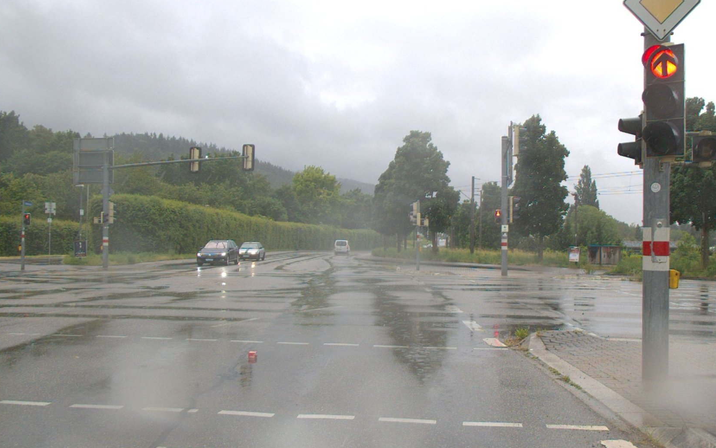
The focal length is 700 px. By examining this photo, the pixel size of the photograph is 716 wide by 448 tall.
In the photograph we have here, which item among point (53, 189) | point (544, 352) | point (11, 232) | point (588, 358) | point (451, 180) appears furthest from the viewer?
point (53, 189)

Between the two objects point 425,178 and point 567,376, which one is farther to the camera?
point 425,178

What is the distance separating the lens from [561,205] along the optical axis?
152 ft

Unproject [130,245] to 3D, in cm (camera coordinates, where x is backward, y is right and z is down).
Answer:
(-4868, -1576, 144)

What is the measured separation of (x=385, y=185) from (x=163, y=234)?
21933 millimetres

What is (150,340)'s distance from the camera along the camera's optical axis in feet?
34.1

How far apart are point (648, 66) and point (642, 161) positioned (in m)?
1.11

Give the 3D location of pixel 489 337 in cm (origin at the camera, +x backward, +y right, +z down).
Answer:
(-1076, 203, 167)

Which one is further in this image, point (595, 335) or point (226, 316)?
point (226, 316)

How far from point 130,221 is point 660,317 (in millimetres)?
40711

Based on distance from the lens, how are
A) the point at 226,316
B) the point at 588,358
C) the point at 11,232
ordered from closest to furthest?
the point at 588,358, the point at 226,316, the point at 11,232

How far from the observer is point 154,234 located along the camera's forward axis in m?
50.1

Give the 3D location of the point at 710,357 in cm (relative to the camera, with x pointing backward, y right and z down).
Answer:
(-891, 456, 165)

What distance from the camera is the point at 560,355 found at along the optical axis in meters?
8.98

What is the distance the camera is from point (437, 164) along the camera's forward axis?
52.6 meters

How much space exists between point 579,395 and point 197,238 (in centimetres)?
5151

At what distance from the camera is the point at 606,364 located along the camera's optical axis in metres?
8.25

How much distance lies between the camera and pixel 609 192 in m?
7.73

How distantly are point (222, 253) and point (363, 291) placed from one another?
23.7 metres

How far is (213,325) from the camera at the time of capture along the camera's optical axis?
12.0 meters

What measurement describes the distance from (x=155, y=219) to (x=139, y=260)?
7657mm

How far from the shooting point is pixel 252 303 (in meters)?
15.8

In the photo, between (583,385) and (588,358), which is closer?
(583,385)
